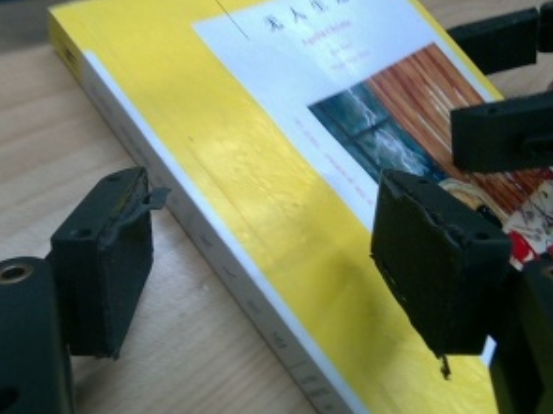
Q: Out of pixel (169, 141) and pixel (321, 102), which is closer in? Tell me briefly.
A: Pixel (169, 141) is nearer the lens.
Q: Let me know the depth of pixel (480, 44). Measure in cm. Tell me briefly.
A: Somewhere near 18.7 cm.
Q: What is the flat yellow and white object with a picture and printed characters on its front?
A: A paperback book
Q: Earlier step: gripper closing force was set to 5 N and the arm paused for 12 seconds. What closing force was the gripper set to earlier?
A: The gripper's closing force was set to 5 N.
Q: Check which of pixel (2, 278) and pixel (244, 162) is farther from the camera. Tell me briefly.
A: Pixel (244, 162) is the more distant one.
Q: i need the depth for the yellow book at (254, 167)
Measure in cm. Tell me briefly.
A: The yellow book at (254, 167) sits about 11.8 cm away.
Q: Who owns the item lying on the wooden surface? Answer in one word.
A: Unknown
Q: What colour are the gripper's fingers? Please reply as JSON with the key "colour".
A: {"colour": "black"}
